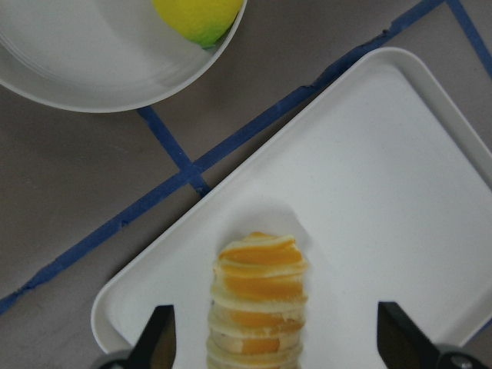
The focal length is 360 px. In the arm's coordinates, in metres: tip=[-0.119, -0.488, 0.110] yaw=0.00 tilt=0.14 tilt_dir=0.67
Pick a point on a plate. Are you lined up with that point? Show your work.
Plate: at (377, 177)
Spot straight below the gripper: (255, 274)
Offset right in the picture: about 0.098 m
Offset up in the picture: about 0.059 m
Picture right, in the arm's axes = (cos(yaw), sin(yaw)) = (cos(0.00), sin(0.00)) = (1.000, 0.000)
Picture up, in the arm's axes = (-sin(yaw), cos(yaw)) = (0.000, 1.000)
Move = offset right * picture right + offset up * picture up = 0.098 * (1.000, 0.000) + 0.059 * (0.000, 1.000) = (0.098, 0.059) m
Target = tip + move = (-0.119, -0.488) + (0.098, 0.059) = (-0.021, -0.429) m
Length of the move = sqrt(0.098^2 + 0.059^2) = 0.114 m
Lined up (within 0.02 m)? 0.114 >= 0.02, so no
